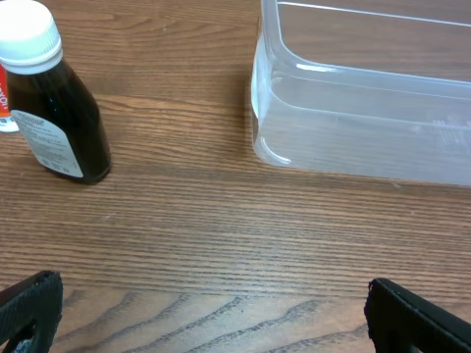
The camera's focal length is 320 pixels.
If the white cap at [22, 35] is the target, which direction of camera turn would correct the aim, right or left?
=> Left.
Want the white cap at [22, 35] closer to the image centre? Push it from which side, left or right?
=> Left.
